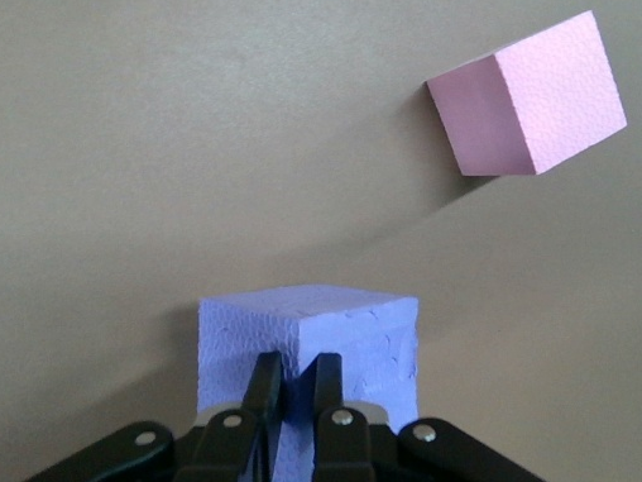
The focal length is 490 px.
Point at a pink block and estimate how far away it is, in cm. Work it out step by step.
Pixel: (521, 109)
Edges: (507, 47), (557, 163)
Apparent size = √((557 − 507)² + (163 − 47)²) = 126 px
Physical size ≈ 5.8 cm
Distance from the camera = focal length × physical size ÷ apparent size = 490 × 5.8 ÷ 126 = 22.6 cm
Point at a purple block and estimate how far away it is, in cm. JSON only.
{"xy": [305, 321], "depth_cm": 15.4}
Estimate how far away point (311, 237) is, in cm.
25.5
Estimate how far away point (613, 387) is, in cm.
32.6
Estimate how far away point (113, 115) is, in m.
0.222
